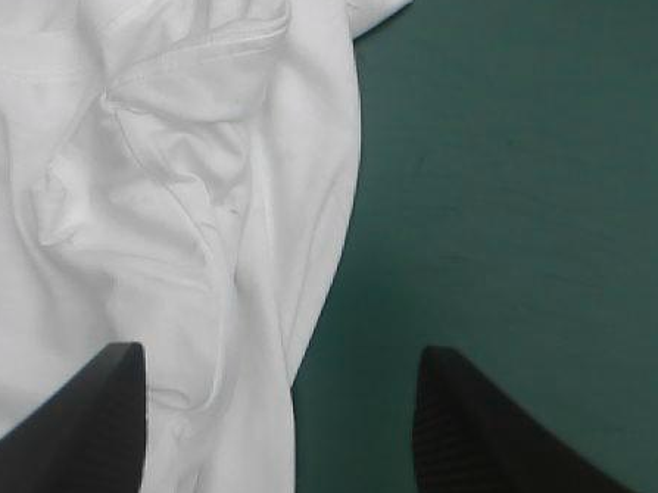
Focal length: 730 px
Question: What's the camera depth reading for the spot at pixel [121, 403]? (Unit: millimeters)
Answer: 103

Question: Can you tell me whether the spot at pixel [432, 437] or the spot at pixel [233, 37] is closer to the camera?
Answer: spot at pixel [432, 437]

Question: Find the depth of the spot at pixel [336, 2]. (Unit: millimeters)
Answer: 315

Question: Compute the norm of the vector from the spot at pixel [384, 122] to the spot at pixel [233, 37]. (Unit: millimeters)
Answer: 76

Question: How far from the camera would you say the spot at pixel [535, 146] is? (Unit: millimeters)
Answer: 319

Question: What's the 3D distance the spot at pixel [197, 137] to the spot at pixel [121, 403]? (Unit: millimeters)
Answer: 219

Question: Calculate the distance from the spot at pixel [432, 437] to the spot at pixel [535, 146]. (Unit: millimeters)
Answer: 230

